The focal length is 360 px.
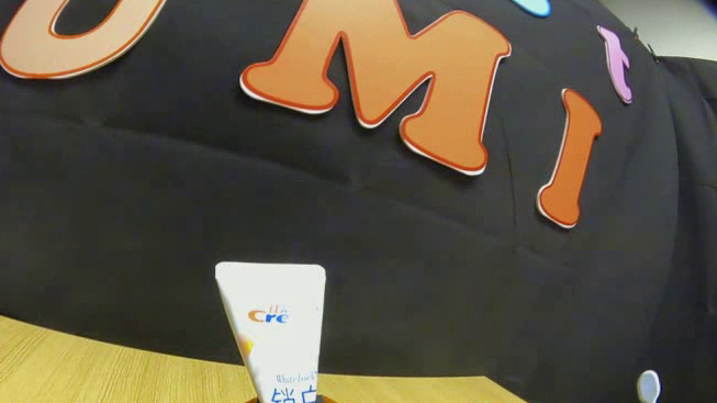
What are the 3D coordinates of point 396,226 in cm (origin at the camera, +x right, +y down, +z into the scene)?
(5.6, 4.0, 51.0)

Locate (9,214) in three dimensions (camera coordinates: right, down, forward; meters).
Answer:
(-0.461, -0.012, 0.300)

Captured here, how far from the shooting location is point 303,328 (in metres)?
0.111

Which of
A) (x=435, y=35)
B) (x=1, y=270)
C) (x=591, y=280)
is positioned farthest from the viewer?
(x=591, y=280)

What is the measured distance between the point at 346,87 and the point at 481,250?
0.365 m

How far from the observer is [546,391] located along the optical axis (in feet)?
2.345

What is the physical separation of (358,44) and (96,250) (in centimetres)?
48.2

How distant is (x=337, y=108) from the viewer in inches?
18.32

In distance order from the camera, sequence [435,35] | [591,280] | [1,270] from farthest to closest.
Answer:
[591,280]
[435,35]
[1,270]

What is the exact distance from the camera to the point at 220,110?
1.343 feet

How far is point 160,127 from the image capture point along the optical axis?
0.383 m

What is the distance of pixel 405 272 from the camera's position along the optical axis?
52.3 centimetres

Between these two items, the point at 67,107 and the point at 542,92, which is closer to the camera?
the point at 67,107

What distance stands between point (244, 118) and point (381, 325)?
0.398 meters

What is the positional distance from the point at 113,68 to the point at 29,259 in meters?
0.319

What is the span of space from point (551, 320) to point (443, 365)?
0.319 metres

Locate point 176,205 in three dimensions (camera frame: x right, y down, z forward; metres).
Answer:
(-0.224, -0.001, 0.396)

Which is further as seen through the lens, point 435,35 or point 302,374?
point 435,35

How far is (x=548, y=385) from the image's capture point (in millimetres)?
718

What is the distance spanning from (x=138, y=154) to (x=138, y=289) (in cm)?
20.2

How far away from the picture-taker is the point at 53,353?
0.272 metres

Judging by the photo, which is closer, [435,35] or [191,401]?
[191,401]

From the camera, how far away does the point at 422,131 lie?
51.1cm
